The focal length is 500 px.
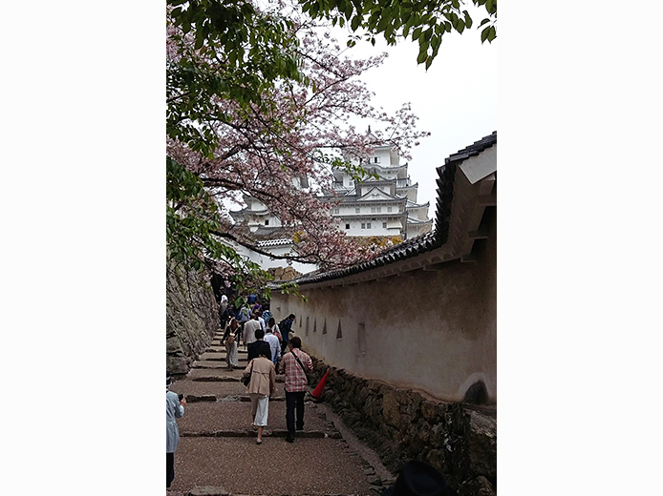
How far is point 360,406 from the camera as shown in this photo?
30.2 ft

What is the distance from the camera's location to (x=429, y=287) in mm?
6619

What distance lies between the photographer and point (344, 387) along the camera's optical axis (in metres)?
10.6

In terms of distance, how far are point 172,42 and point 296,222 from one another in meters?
4.09

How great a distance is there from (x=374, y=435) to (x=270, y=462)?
6.25ft

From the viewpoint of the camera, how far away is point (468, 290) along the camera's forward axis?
549cm

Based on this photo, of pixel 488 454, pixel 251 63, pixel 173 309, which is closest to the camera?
pixel 488 454

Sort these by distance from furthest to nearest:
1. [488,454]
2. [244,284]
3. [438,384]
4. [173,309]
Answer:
[173,309], [244,284], [438,384], [488,454]

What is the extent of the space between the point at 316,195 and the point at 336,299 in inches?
114

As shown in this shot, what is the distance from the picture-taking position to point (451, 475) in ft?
16.6

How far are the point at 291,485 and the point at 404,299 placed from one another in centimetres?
301

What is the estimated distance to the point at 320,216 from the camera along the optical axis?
9774 millimetres

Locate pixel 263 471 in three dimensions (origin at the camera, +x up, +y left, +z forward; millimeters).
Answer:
(-2919, 890, 6576)

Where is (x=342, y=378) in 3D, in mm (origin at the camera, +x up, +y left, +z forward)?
(-2805, -236, 10856)

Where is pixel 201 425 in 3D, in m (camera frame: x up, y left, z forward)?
(-3.05, 2.24, 8.66)

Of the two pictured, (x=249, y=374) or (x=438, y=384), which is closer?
(x=438, y=384)

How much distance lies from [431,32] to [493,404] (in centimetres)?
345

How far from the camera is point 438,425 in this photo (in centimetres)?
574

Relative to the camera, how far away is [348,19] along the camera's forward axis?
4.14 meters

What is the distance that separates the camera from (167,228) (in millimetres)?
4779

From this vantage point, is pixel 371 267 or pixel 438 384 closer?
pixel 438 384

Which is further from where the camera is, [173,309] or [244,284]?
[173,309]

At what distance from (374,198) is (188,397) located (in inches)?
1069
